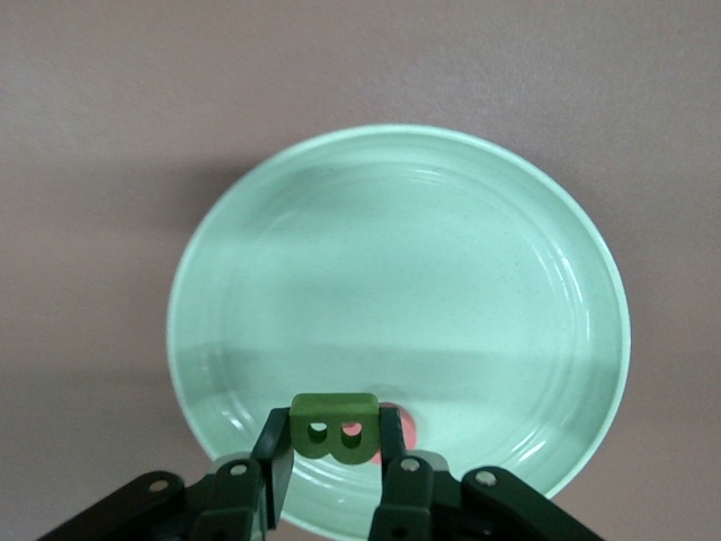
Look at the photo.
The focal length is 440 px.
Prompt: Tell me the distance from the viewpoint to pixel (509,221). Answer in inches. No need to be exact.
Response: 7 inches.

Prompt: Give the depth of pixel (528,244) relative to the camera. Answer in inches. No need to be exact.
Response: 7 inches.

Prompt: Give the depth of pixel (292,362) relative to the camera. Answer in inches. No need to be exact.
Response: 8 inches.

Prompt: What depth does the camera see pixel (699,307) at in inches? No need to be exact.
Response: 8 inches.

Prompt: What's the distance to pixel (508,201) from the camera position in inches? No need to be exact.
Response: 7 inches.

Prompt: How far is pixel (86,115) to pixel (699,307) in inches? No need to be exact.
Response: 12 inches.

